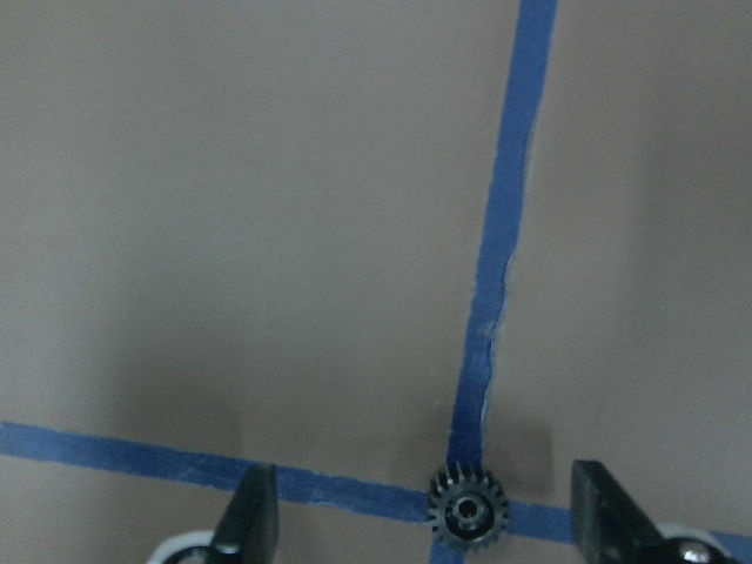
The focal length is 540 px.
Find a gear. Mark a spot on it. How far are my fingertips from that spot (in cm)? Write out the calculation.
Where the fingertips would meet: at (421, 479), depth ≈ 16.0 cm
Gear: at (468, 505), depth ≈ 15.0 cm
Ahead = object depth - fingertip depth = 15.0 - 16.0 = -1.0 cm
Right of the fingertips ≈ 1.2 cm
Down from the fingertips ≈ 0.4 cm
Total distance = √(ahead² + right² + down²) = √((-1.0)² + 1.2² + 0.4²) = 1.6 cm
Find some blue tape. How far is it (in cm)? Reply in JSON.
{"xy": [529, 85], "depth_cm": 15.0}
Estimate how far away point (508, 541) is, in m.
0.16
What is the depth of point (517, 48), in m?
0.15
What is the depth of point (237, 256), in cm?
15.7
